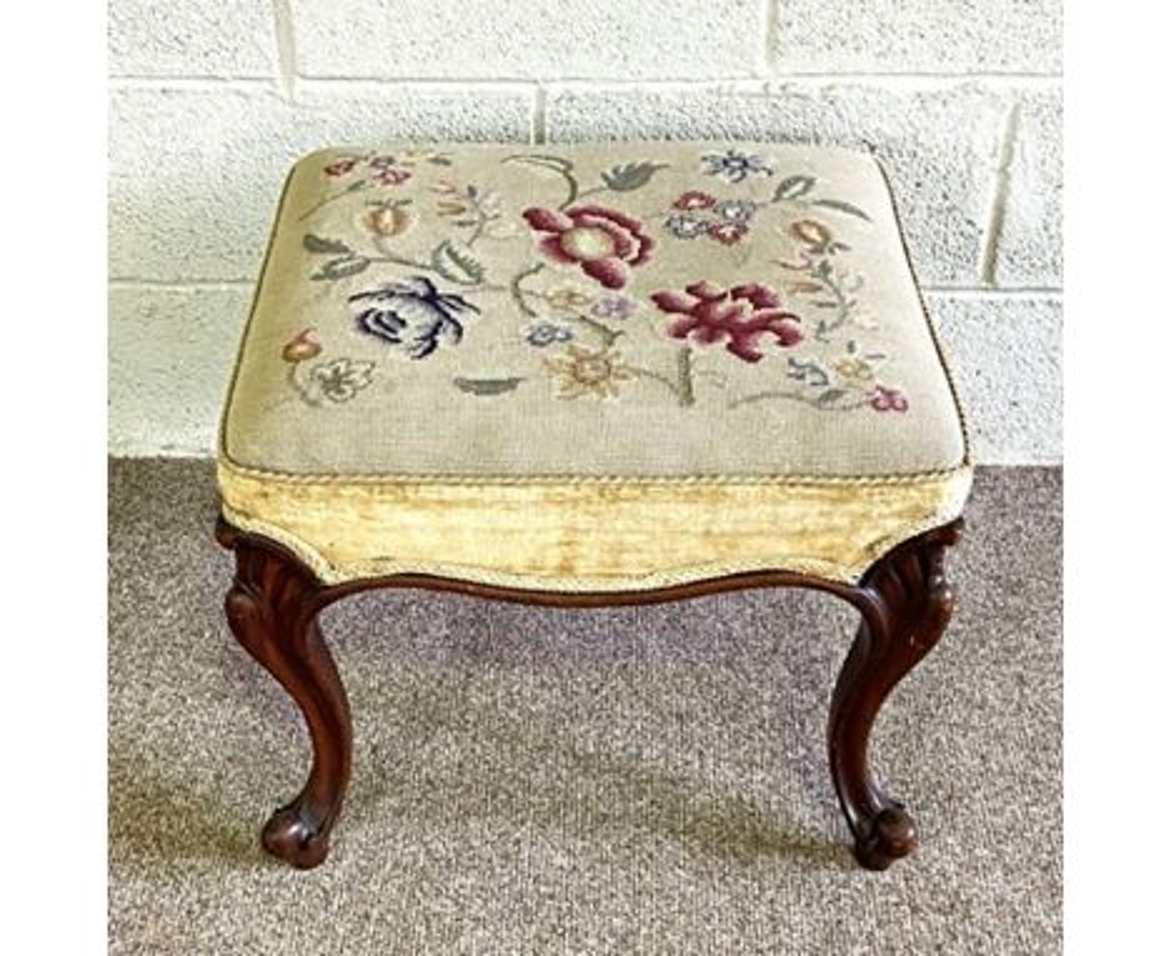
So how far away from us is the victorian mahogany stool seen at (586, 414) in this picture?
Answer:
roughly 1758 millimetres
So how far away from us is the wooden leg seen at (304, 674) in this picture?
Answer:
roughly 1897 millimetres
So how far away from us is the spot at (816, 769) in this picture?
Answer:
roughly 2102 millimetres
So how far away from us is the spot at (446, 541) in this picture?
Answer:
roughly 1789 millimetres
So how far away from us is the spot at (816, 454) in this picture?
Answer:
roughly 1747 millimetres
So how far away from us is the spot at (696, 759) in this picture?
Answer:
roughly 2109 millimetres
